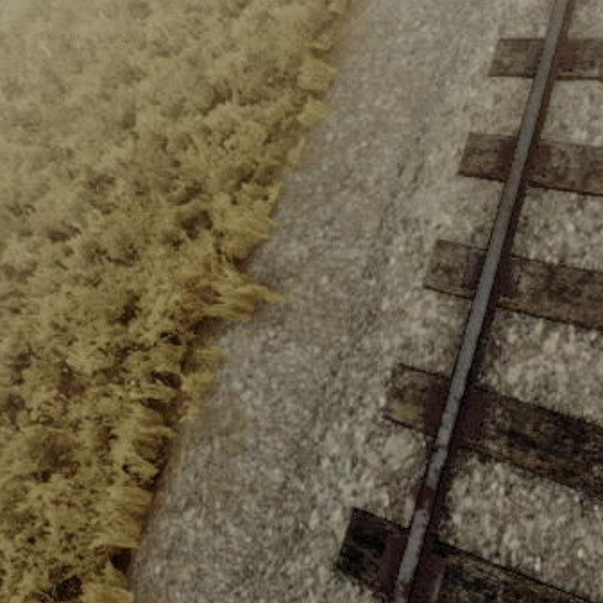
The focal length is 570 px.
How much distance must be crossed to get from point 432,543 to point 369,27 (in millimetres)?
4912

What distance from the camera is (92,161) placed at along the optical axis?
7017mm

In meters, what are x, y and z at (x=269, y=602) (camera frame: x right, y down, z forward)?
(-0.23, 2.04, 4.24)

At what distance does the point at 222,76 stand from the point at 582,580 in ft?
18.9

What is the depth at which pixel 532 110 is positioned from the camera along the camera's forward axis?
443 centimetres

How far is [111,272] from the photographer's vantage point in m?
6.08

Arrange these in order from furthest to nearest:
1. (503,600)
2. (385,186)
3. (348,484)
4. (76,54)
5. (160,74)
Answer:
1. (76,54)
2. (160,74)
3. (385,186)
4. (348,484)
5. (503,600)

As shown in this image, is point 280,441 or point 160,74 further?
point 160,74

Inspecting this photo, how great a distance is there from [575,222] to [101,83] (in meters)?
5.96

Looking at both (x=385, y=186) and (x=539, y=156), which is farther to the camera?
(x=385, y=186)

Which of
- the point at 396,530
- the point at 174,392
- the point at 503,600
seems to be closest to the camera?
the point at 503,600

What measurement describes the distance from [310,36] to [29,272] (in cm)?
456

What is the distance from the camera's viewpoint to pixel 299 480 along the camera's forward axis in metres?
4.47

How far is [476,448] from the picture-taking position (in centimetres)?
397

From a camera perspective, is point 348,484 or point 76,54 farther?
point 76,54

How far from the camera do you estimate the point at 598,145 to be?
14.4ft

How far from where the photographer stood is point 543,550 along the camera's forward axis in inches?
146

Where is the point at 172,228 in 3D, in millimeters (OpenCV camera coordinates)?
(-1416, -829, 6207)

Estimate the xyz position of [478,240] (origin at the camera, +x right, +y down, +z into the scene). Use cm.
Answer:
(139, -50, 448)

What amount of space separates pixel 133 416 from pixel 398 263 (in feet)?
9.17

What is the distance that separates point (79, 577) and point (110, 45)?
6.22 meters

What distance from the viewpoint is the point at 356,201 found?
16.9 feet

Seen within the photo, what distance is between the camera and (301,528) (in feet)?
14.1
